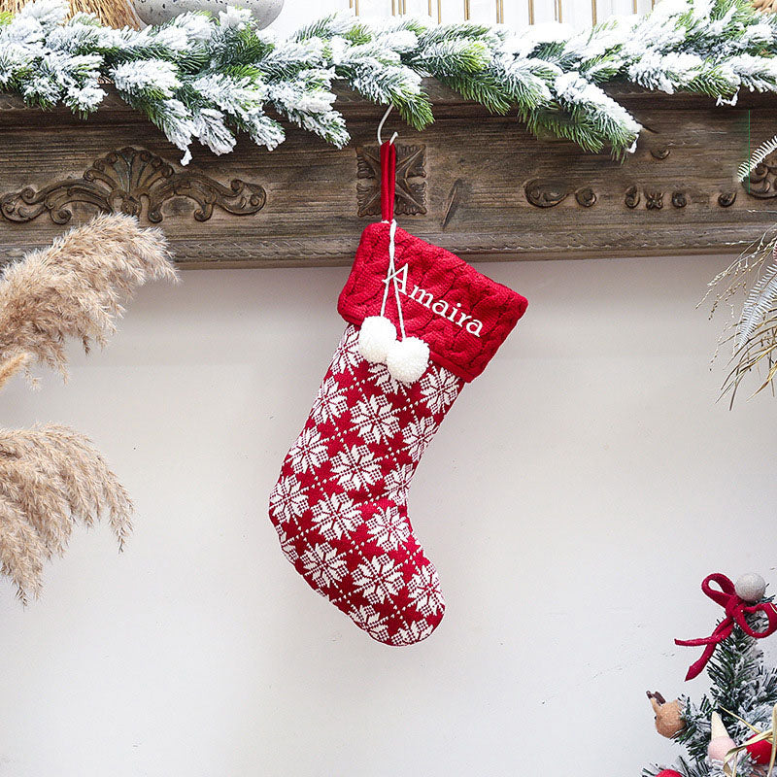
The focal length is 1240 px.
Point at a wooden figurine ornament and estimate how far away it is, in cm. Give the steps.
Pixel: (666, 715)
Endpoints: (655, 692), (676, 735)
Size in the image = √((676 − 655)² + (735 − 692)²) = 48 px
Physical size ≈ 5.1 cm
Distance from the camera = focal length × physical size ÷ size in the image = 1240 × 5.1 ÷ 48 = 131.8 cm
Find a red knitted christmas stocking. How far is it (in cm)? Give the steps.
Pixel: (387, 427)
Endpoints: (344, 610), (387, 144)
Size in the image = √((387 − 344)² + (610 − 144)²) = 468 px
Physical size ≈ 49.3 cm
Distance from the camera = focal length × physical size ÷ size in the image = 1240 × 49.3 ÷ 468 = 130.6 cm
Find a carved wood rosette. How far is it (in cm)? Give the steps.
Pixel: (404, 180)
Endpoints: (356, 183), (425, 177)
Size in the image = √((425 − 356)² + (183 − 177)²) = 69 px
Physical size ≈ 7.5 cm
Distance from the camera = focal length × physical size ÷ size in the image = 1240 × 7.5 ÷ 69 = 134.8 cm
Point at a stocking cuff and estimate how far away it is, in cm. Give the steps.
Pixel: (432, 299)
Endpoints: (356, 258), (504, 338)
Size in the image = √((504 − 356)² + (338 − 258)²) = 168 px
Physical size ≈ 17.7 cm
Distance from the camera = focal length × physical size ÷ size in the image = 1240 × 17.7 ÷ 168 = 130.6 cm
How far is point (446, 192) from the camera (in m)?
1.351
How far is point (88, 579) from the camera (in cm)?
145.6
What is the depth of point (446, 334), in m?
1.301
